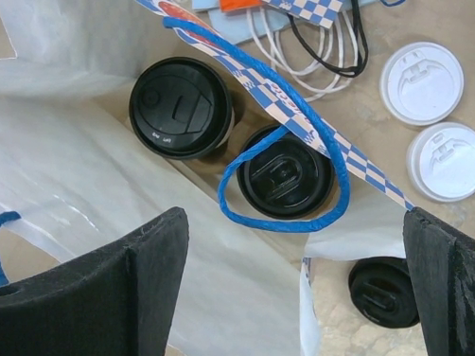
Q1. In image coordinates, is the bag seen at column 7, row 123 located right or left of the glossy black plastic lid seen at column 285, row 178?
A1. left

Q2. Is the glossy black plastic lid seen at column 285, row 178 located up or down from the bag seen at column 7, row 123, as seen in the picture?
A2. down

